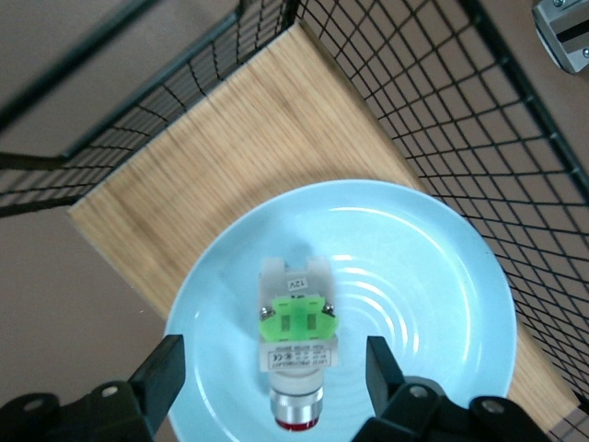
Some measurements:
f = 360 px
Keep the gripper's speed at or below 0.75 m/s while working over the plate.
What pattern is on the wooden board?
The board has a fine, streaky wood grain.
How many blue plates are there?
Just one.
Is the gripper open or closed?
It is open.
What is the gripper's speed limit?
The gripper's speed limit is 0.75 m/s.
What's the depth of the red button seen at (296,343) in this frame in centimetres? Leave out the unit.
17
